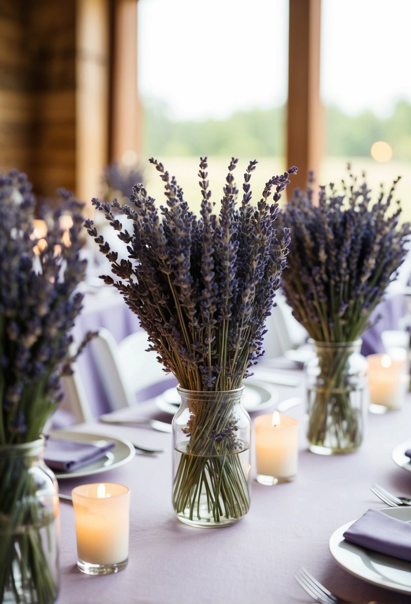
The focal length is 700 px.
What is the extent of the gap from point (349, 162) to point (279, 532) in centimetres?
70

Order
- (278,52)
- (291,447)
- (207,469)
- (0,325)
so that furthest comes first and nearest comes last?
(278,52)
(291,447)
(207,469)
(0,325)

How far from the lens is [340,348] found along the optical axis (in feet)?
4.25

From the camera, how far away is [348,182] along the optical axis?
480 cm

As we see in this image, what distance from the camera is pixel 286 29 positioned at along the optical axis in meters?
5.43

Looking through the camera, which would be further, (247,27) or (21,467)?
(247,27)

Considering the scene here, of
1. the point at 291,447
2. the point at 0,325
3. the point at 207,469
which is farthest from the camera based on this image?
the point at 291,447

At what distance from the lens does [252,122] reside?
19.4 ft

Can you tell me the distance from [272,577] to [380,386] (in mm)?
811

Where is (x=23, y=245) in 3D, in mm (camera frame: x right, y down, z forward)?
(-170, -53, 654)

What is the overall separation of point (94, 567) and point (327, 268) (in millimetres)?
657

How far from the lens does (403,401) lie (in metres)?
1.65

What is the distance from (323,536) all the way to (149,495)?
0.93 ft

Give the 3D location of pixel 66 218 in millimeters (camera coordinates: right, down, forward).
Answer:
(-974, -580, 4895)

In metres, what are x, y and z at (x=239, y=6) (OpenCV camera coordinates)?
(0.28, -2.45, 5.81)

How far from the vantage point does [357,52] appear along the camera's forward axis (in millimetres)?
5395

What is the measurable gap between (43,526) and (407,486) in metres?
0.64

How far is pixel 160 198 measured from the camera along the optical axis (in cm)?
657

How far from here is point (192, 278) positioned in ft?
2.90

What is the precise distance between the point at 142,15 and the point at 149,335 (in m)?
5.97

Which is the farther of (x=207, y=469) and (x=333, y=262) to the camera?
(x=333, y=262)

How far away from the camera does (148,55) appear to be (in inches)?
251

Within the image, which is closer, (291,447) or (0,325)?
(0,325)
